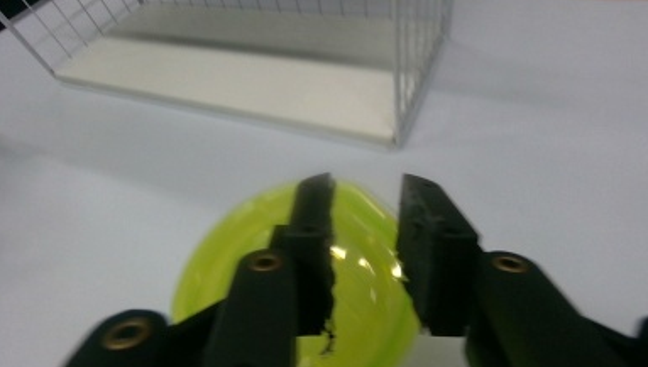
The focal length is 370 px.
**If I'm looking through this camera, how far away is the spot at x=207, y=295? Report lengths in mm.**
about 161mm

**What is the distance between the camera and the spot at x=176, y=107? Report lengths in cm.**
about 35.2cm

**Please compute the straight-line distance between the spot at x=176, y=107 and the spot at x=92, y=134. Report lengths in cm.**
about 8.4cm

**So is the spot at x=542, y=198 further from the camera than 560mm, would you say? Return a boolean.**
false

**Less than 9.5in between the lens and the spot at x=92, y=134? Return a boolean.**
false

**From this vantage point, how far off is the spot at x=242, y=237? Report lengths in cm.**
about 17.6cm

